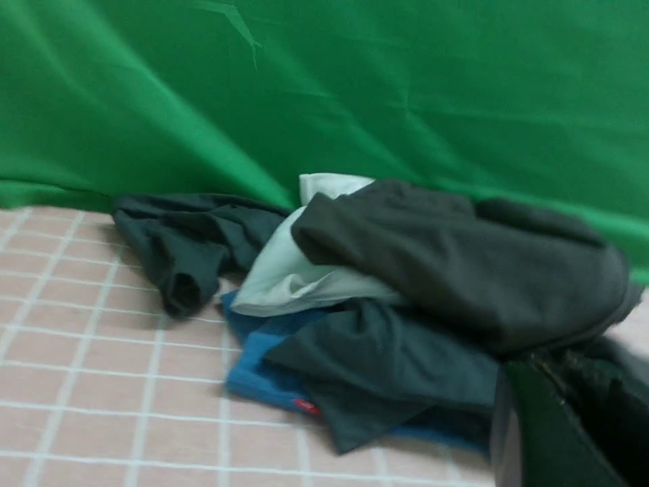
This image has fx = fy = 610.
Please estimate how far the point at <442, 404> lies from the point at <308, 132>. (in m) About 0.348 metres.
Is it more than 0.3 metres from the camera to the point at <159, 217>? Yes.
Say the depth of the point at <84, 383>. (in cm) About 37.9 centimetres.
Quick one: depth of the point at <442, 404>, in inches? About 15.1 inches.
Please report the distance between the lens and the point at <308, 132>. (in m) About 0.639 metres.
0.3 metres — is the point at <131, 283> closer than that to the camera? No.
